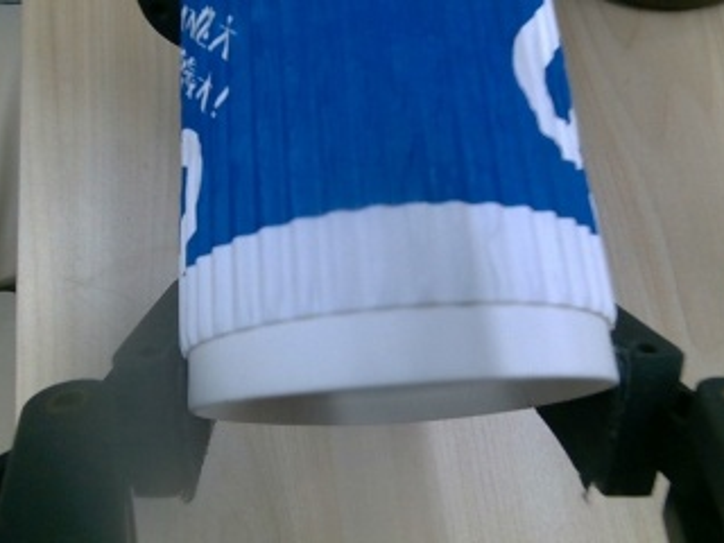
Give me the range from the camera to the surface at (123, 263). Somewhere near 6.9 in.
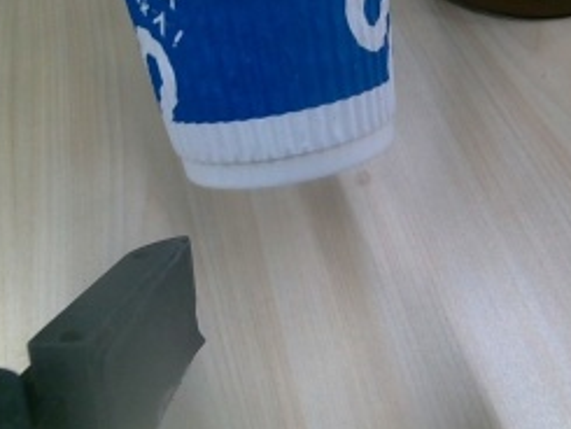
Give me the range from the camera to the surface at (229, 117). Somewhere near 4.3 in.
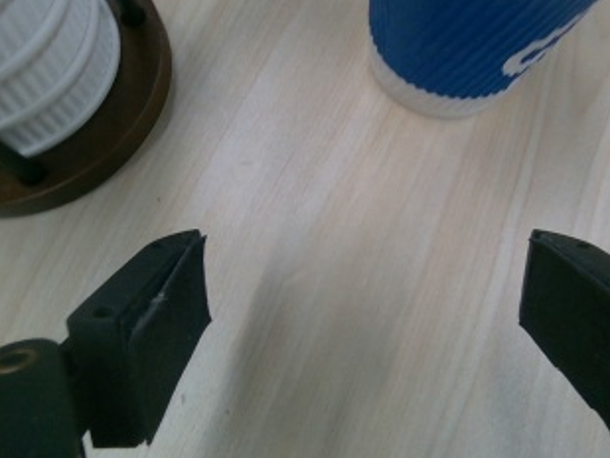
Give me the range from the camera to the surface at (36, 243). Somewhere near 5.6 in.
